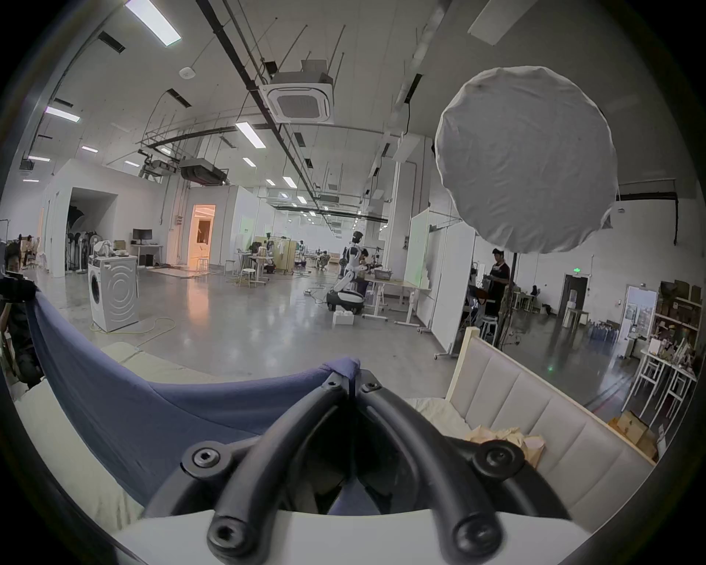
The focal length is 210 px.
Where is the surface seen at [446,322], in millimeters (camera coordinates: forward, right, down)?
(2697, 1294, 547)

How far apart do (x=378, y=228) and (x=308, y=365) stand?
5.653m

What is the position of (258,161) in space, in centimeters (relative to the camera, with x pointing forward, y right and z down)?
(617.2, -339.8, -435.6)

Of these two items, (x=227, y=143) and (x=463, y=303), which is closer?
(x=463, y=303)

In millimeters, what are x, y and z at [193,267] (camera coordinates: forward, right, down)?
(5810, -5495, -531)

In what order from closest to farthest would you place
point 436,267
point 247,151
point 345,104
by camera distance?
point 436,267
point 345,104
point 247,151

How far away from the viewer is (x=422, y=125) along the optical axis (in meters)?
4.148

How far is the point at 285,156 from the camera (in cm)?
591.9

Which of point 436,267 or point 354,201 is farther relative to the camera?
point 354,201

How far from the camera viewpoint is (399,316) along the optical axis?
163.11 inches

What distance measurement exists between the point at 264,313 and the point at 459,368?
316.1cm

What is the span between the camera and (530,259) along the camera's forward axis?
6.242 m

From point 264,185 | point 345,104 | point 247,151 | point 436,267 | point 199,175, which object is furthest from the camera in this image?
point 264,185

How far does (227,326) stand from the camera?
8.270 ft

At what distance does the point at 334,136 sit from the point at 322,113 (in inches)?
140.31

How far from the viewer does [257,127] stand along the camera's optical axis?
332.8cm

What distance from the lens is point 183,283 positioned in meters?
4.094

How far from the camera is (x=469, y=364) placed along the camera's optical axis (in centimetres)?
79.9

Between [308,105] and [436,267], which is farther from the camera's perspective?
[436,267]

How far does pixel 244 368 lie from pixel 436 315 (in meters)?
2.762

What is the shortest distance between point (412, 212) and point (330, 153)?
3.531 meters

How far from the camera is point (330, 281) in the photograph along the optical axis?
6472 mm

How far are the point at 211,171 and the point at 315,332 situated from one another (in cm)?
616.3
